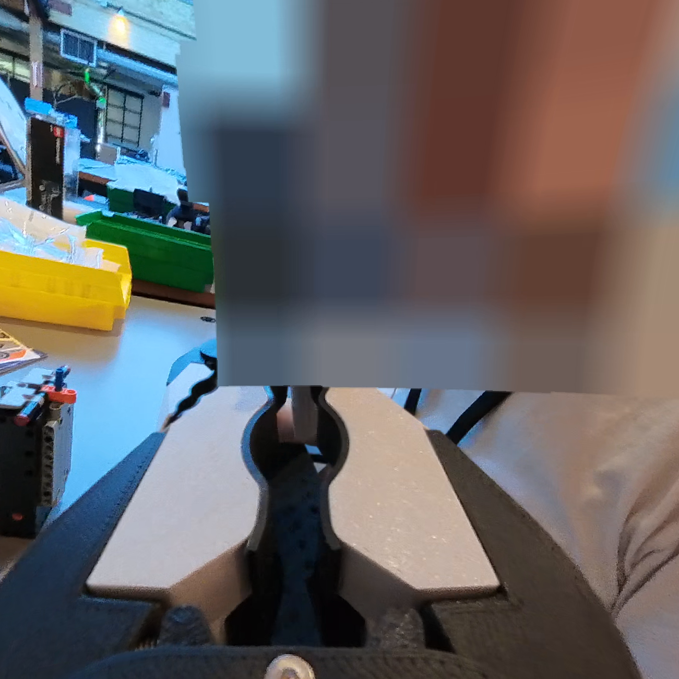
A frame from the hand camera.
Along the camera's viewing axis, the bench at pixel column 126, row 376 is 54.4 centimetres out.
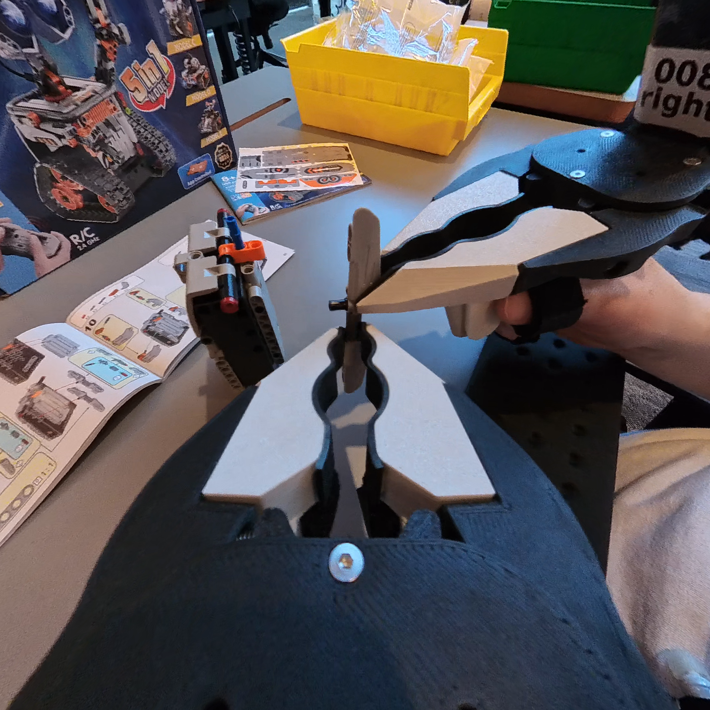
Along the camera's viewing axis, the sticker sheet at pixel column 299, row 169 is 42.6 centimetres out.
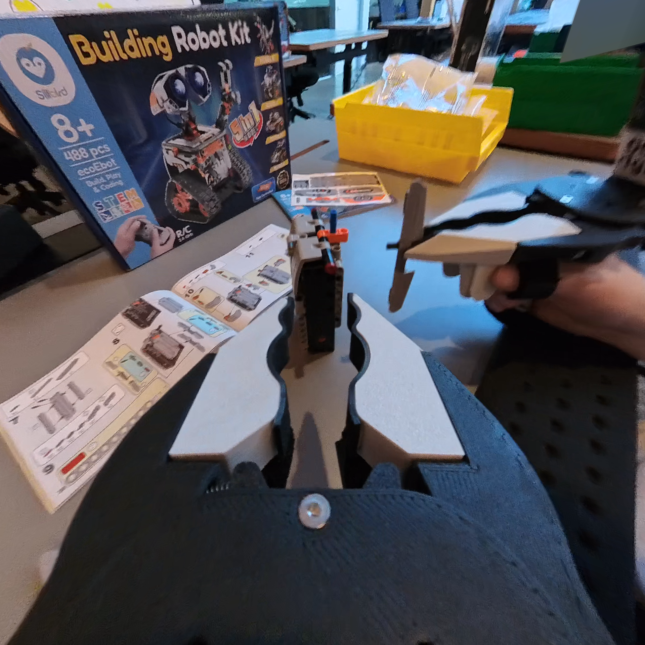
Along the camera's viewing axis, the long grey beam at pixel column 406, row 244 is 18.5 centimetres out.
